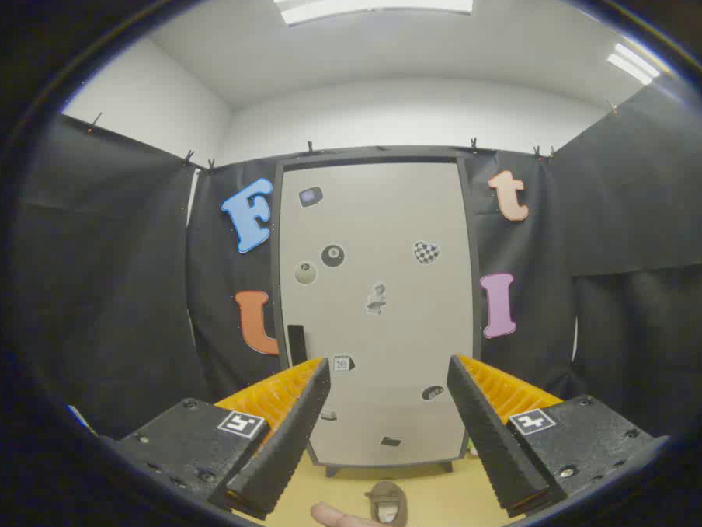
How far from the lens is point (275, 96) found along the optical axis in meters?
1.629

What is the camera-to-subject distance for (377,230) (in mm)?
395

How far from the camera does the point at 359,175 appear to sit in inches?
15.87

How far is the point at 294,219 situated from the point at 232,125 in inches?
80.78

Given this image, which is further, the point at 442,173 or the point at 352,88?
the point at 352,88

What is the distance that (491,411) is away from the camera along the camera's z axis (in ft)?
0.236

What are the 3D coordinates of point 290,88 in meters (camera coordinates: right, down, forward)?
(-0.606, -1.749, 1.610)

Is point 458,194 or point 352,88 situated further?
point 352,88

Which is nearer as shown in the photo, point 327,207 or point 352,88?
point 327,207

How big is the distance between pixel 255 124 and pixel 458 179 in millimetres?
1936

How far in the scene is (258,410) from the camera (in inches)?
3.29

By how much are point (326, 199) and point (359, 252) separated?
0.117m

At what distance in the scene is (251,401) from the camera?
89 mm

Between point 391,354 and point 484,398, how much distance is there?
31.5cm

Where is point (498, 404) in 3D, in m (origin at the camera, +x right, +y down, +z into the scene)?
(0.062, 0.072, 0.078)

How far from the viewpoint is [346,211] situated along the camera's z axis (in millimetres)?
403

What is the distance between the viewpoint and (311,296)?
0.403 metres
